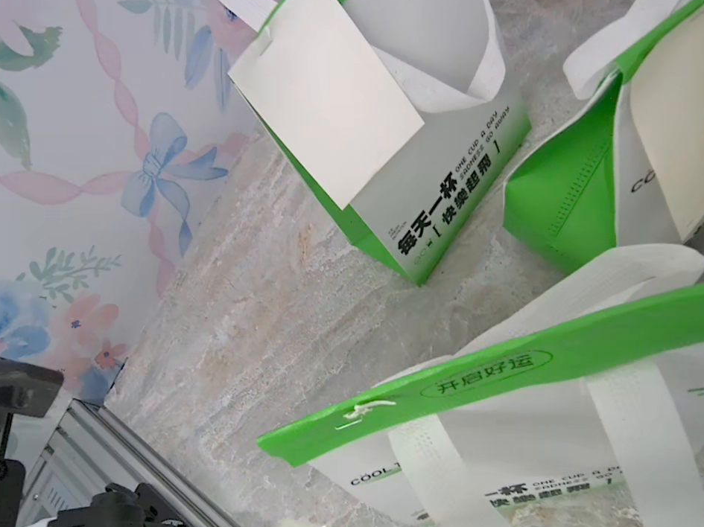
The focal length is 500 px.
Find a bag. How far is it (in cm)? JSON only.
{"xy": [400, 146], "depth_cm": 39.8}
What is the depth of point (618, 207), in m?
0.302
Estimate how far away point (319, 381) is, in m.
0.559
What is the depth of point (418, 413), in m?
0.216
